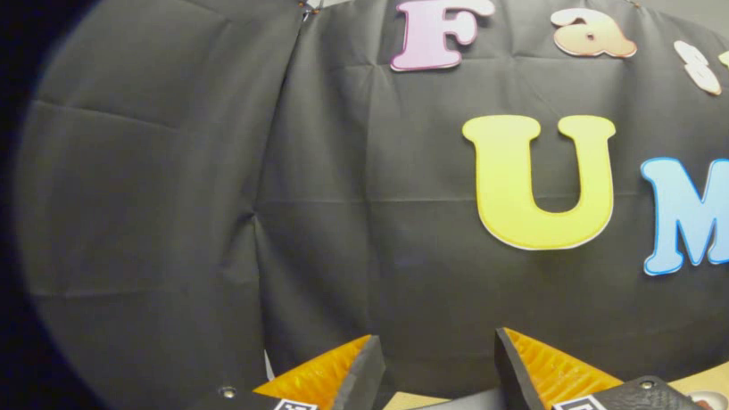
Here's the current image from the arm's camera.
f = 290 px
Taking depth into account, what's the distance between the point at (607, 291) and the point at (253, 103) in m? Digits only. 1.041
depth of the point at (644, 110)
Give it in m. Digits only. 0.398
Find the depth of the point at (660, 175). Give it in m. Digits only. 0.371
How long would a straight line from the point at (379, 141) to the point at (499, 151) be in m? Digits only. 0.279
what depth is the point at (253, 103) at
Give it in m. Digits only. 0.738
